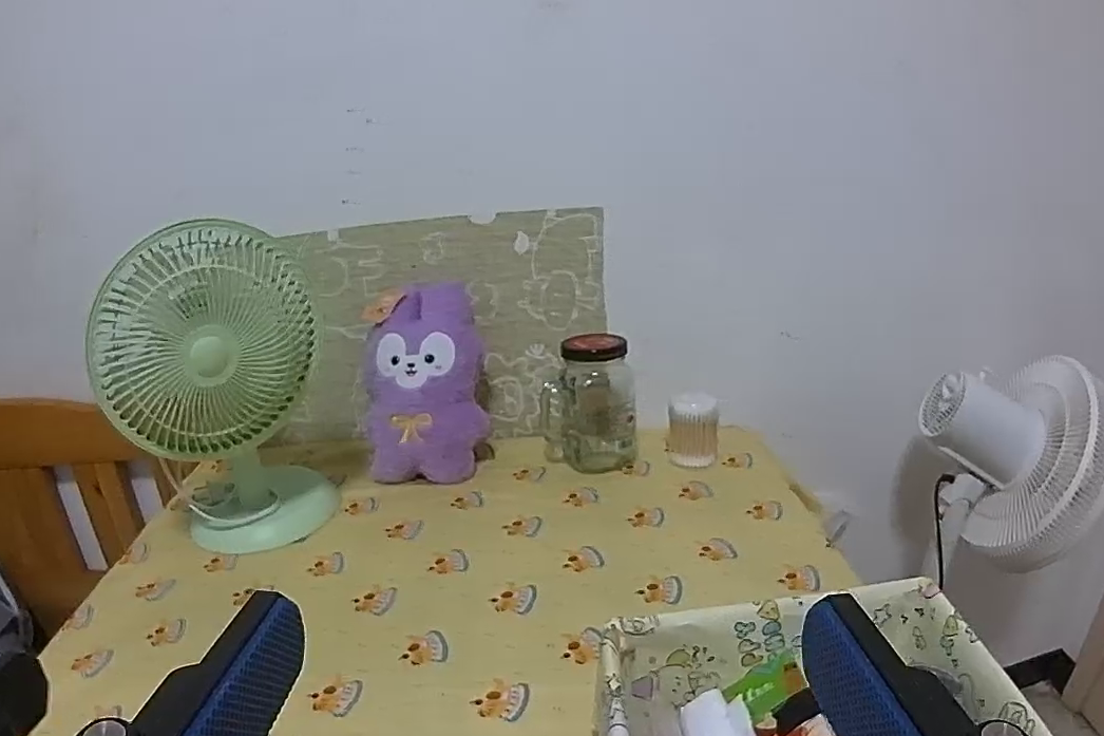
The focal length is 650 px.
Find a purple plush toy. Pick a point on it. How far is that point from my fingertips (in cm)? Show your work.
Where the fingertips would meet: at (556, 599), depth ~ 12.9 cm
Purple plush toy: at (430, 422), depth ~ 68.9 cm
Forward = object depth - fingertip depth = 68.9 - 12.9 = 56.0 cm
Right of the fingertips ~ -13.1 cm
Down from the fingertips ~ -3.4 cm
Distance = sqrt(forward**2 + right**2 + down**2) = sqrt(56.0**2 + (-13.1)**2 + (-3.4)**2) = 57.6 cm
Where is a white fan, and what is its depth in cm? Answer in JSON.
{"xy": [1040, 441], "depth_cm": 63.4}
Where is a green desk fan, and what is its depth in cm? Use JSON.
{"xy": [201, 327], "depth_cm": 47.2}
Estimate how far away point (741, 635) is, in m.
0.322
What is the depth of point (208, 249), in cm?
46.8
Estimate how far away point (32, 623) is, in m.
0.818
